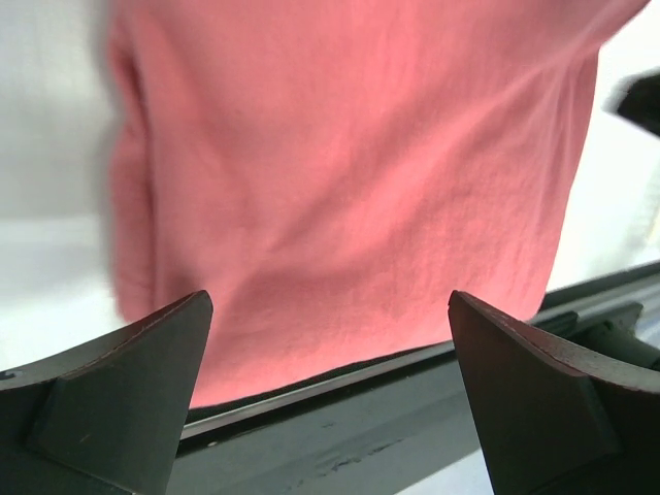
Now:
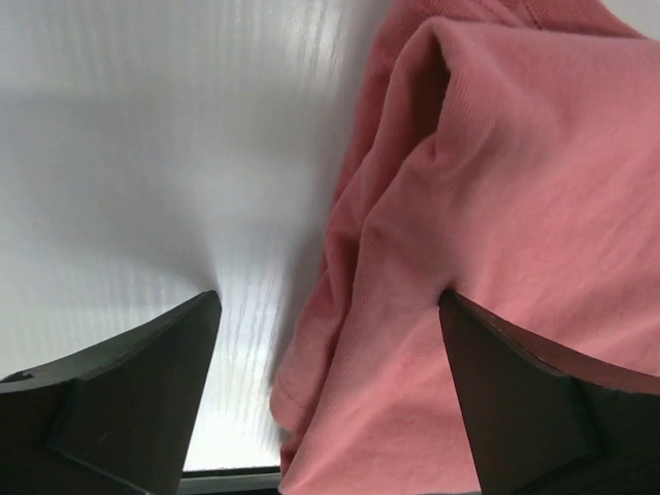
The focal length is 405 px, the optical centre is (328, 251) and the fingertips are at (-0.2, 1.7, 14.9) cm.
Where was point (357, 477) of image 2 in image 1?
[235, 367]
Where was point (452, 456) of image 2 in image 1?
[324, 318]
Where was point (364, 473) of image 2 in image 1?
[241, 360]
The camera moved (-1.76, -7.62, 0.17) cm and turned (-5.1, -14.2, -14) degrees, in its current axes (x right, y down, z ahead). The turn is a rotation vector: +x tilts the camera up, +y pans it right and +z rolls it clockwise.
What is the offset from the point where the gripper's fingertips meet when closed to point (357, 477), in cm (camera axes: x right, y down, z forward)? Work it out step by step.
Match in image 1: (235, 367)
Lens distortion: small
Corrected for the turn = (235, 367) rotated by (5.1, 14.2, 14) degrees = (317, 313)
Disparity in y = 313 - 477 = -164 px
Pixels from centre = 313 - 251 = 62 px
Depth = (focal length * move down - pixels from centre * move ahead) / disparity = (405 * (-7.62) - 62 * 0.17) / (-164) = (-3086.1 - 10.54) / (-164) = -3096.64 / (-164) = 18.9 cm
Right of the camera: about 1.4 cm
Down from the camera: about 10.7 cm
Offset = (right, down, depth) - fingertips = (1.4, 10.7, 18.9) - (-0.2, 1.7, 14.9) = (1.6, 9.0, 4.0) cm
Would closing now pinch that exact spot? no
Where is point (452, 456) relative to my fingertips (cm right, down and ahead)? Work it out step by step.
Match in image 1: (324, 318)
Lens distortion: small
Corrected for the turn = (324, 318) rotated by (5.1, 14.2, 14) degrees = (413, 292)
Disparity in y = 292 - 456 = -164 px
Pixels from centre = 292 - 251 = 41 px
Depth = (focal length * move down - pixels from centre * move ahead) / disparity = (405 * (-7.62) - 41 * 0.17) / (-164) = (-3086.1 - 6.97) / (-164) = -3093.07 / (-164) = 18.9 cm
Right of the camera: about 5.9 cm
Down from the camera: about 9.7 cm
Offset = (right, down, depth) - fingertips = (5.9, 9.7, 18.9) - (-0.2, 1.7, 14.9) = (6.1, 8.0, 4.0) cm
Would closing now pinch that exact spot? no
